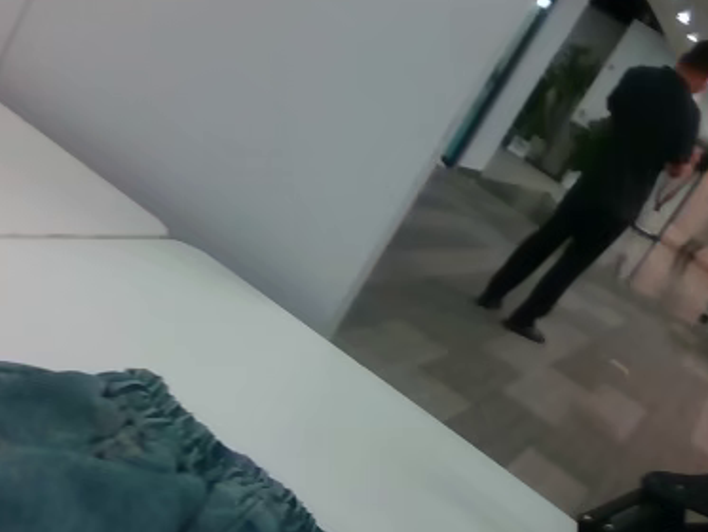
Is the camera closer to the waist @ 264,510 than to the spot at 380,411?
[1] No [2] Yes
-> 2
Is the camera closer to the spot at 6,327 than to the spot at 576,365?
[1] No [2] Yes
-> 2
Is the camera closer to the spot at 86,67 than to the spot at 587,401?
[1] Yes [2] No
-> 1
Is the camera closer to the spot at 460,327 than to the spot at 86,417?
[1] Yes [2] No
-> 2
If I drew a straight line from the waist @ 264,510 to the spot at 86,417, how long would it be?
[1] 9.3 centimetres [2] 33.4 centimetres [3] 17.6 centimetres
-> 1
